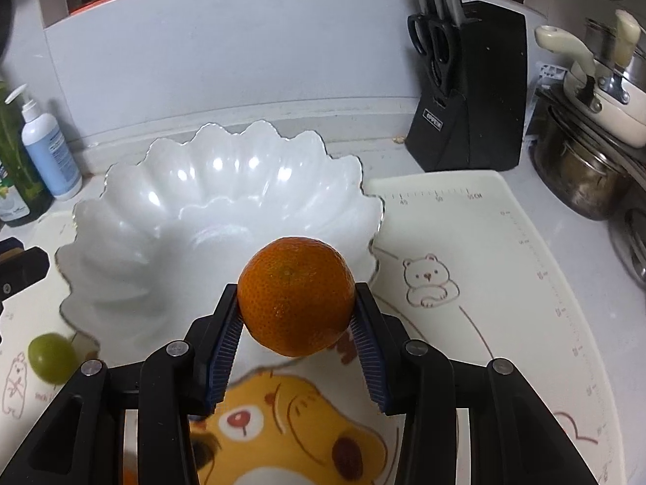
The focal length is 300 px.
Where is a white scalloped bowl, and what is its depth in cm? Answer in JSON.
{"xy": [175, 225], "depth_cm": 30.9}
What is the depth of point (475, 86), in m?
0.269
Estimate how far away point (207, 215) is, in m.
0.318
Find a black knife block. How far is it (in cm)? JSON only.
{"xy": [474, 127], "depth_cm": 30.9}
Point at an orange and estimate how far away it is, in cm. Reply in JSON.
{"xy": [295, 289], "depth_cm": 9.5}
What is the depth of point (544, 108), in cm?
33.9
